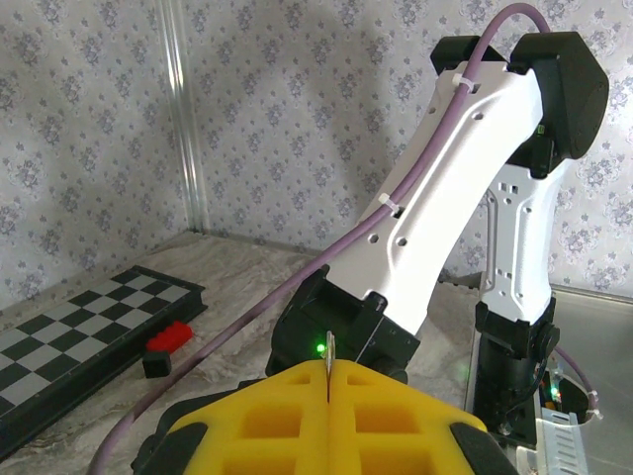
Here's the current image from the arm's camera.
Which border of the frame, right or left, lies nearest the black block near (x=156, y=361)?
left

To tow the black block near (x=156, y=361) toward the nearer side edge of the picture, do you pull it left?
yes

